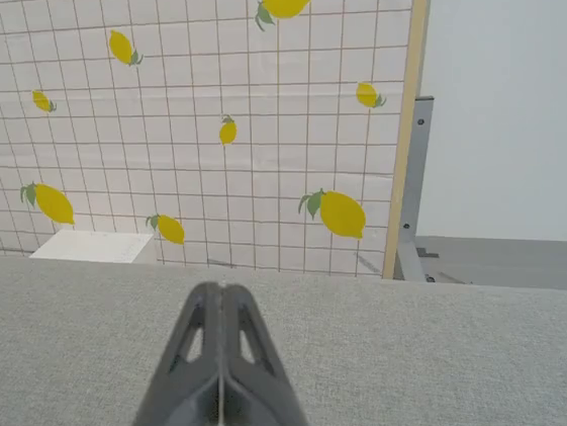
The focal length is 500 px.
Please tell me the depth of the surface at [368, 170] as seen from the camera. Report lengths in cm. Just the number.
89.3
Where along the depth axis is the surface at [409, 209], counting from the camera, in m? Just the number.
1.105
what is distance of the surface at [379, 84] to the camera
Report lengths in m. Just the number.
0.835
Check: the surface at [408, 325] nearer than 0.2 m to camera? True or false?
False
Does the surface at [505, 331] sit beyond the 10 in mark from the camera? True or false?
True
